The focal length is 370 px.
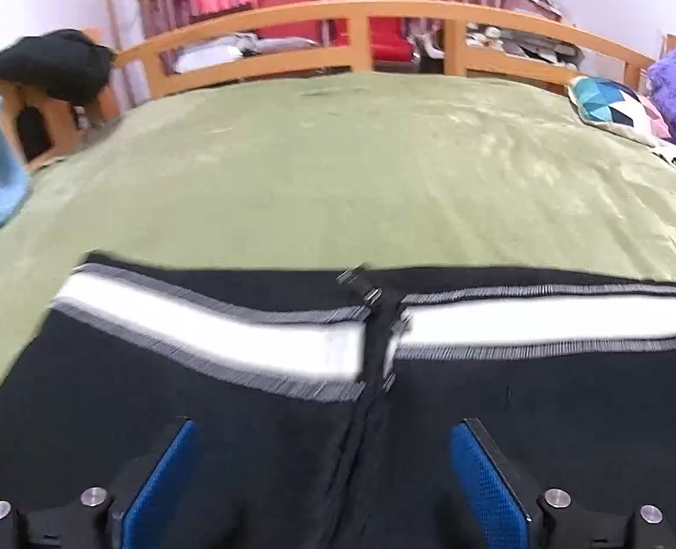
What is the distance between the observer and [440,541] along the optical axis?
0.117m

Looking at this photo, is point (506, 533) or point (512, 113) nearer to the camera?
point (506, 533)

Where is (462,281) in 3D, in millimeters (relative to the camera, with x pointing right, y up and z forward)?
(78, -3, 223)

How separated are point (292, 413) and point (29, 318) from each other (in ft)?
1.032

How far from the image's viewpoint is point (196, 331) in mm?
214

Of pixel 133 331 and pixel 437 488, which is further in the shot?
pixel 133 331

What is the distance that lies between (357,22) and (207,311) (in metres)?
0.983

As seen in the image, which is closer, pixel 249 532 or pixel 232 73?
pixel 249 532

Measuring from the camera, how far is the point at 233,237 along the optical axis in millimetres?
343

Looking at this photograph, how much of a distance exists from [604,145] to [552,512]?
0.788 meters

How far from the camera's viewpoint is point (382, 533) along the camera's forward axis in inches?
4.85

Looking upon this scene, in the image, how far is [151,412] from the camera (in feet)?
0.586

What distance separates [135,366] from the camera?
20.2cm

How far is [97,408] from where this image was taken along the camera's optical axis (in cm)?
18.3

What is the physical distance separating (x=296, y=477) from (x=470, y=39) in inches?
75.31

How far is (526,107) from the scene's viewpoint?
0.729 m

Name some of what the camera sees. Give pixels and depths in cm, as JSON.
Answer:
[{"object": "pants", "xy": [259, 454], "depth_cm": 15.7}, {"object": "bed", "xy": [378, 170], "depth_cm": 44.1}]

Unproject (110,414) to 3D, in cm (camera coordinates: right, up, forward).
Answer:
(-13.9, -8.1, 18.0)
